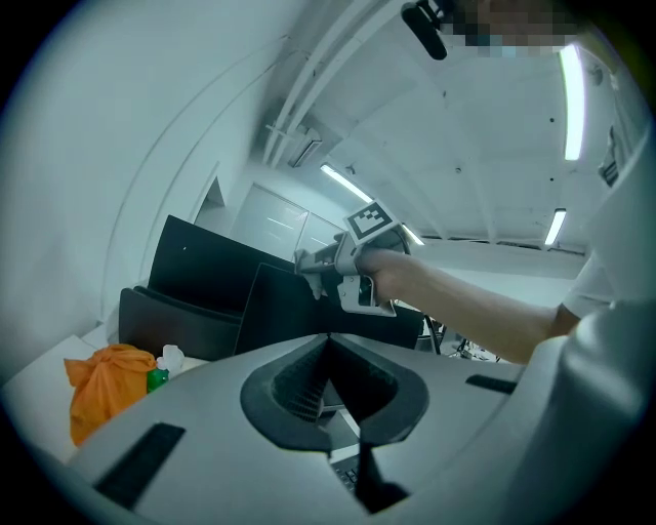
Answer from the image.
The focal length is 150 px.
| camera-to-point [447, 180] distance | 2.37 meters |
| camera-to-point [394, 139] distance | 2.06 meters |
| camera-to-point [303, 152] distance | 2.29 meters |
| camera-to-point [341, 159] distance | 2.90 meters |
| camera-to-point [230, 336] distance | 0.34 meters |
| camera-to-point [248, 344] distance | 0.25 meters |
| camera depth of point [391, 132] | 1.95 meters |
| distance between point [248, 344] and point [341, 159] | 3.52 meters |
